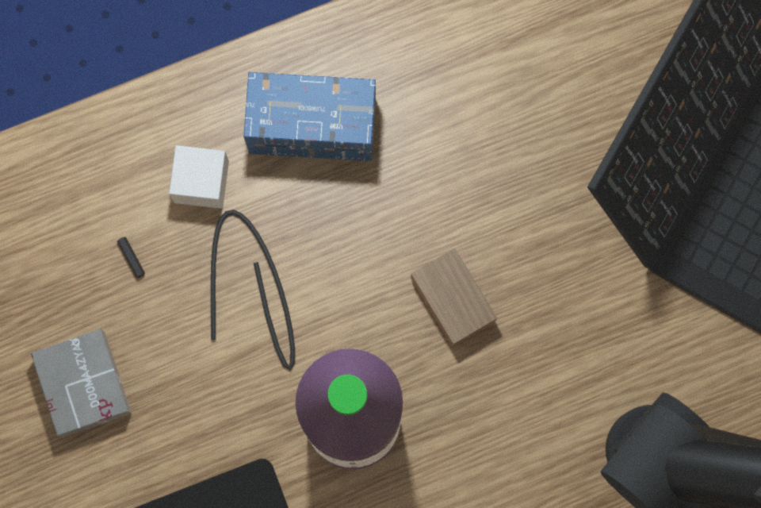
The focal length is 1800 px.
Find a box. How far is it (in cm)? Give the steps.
Position in the image: (81, 383)
Edges: (66, 340), (95, 425)
Size in the image = sqrt((95 - 66)^2 + (425 - 340)^2) = 90 px
Actual size: about 8.4 cm
Depth = focal length * actual size / size in the image = 1800 * 8.4 / 90 = 168.0 cm
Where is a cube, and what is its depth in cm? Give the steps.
Position in the image: (199, 176)
Edges: (195, 205), (202, 149)
Size in the image = sqrt((202 - 195)^2 + (205 - 149)^2) = 56 px
Actual size: about 5.4 cm
Depth = focal length * actual size / size in the image = 1800 * 5.4 / 56 = 173.6 cm
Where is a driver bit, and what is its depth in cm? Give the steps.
Position in the image: (131, 257)
Edges: (121, 238), (141, 276)
Size in the image = sqrt((141 - 121)^2 + (276 - 238)^2) = 43 px
Actual size: about 4.1 cm
Depth = focal length * actual size / size in the image = 1800 * 4.1 / 43 = 171.6 cm
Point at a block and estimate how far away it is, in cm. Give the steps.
Position in the image: (453, 297)
Edges: (432, 261), (475, 333)
Size in the image = sqrt((475 - 432)^2 + (333 - 261)^2) = 84 px
Actual size: about 7.8 cm
Depth = focal length * actual size / size in the image = 1800 * 7.8 / 84 = 167.1 cm
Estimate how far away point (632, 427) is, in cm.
166.2
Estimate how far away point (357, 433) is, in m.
1.434
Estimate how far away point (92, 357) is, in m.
1.678
